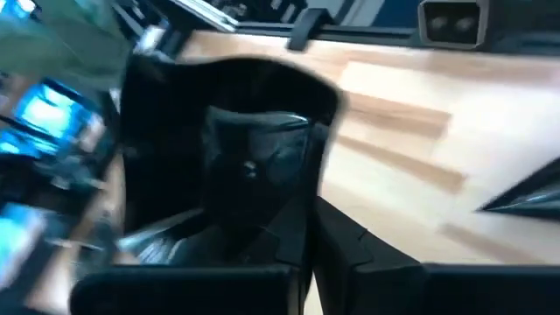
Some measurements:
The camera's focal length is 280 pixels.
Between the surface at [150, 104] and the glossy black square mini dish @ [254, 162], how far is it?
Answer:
6.1 centimetres
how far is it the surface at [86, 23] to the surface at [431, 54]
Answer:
32.1 centimetres
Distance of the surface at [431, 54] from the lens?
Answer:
24.1 centimetres
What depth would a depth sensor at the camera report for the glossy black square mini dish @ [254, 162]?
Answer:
13.1 centimetres
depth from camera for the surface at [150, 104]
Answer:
14.0 centimetres
